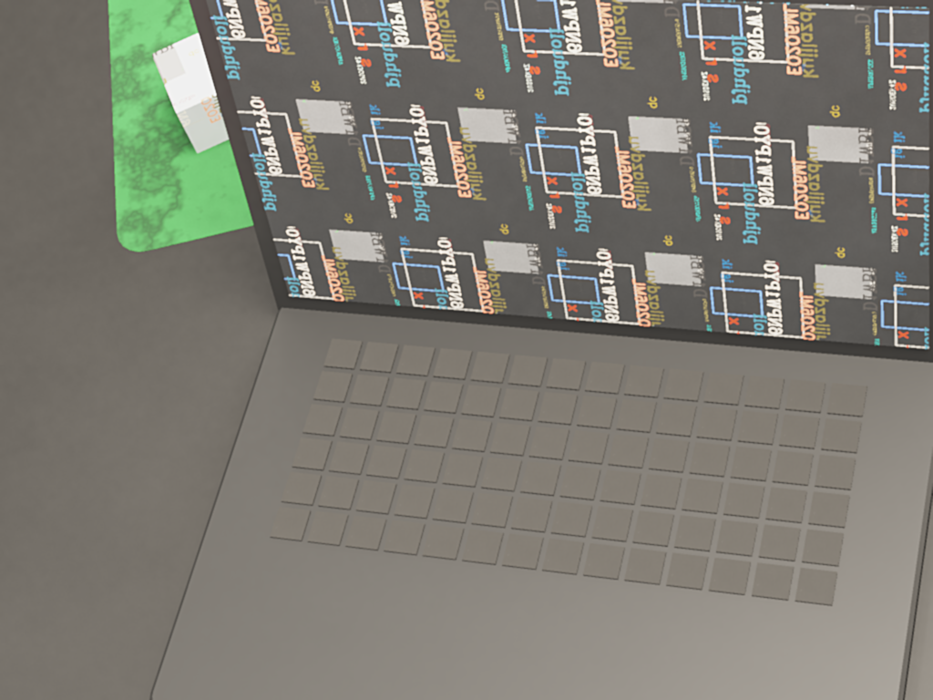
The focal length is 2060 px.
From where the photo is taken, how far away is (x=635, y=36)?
0.859 m

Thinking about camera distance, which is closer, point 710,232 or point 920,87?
point 920,87

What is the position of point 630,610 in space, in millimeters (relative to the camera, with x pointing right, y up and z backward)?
(72, -115, -906)

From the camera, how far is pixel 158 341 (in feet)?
3.474

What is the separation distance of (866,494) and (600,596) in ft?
0.414

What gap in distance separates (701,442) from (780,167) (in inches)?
5.40

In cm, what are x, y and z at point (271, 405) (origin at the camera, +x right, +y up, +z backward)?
(-9.5, -2.7, -100.7)

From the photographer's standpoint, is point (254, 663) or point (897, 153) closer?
point (897, 153)

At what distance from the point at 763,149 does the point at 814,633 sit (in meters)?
0.209

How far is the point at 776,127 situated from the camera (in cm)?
87.1

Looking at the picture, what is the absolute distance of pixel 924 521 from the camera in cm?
89.9

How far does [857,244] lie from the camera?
903mm

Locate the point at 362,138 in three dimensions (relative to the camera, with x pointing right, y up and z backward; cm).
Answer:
(-4.8, 9.7, -94.2)

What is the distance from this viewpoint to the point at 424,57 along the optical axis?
35.38 inches

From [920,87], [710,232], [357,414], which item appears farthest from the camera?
[357,414]

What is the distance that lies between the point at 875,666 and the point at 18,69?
2.012 feet

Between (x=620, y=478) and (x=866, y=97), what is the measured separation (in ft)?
0.690

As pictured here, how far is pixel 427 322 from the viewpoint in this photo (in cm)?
101.4

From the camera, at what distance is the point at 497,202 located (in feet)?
3.104

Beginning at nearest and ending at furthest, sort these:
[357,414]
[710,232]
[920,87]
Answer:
[920,87] < [710,232] < [357,414]

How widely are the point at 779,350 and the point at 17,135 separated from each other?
46.2 cm

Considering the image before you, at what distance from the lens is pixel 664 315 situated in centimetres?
96.6

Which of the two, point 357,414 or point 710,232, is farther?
point 357,414
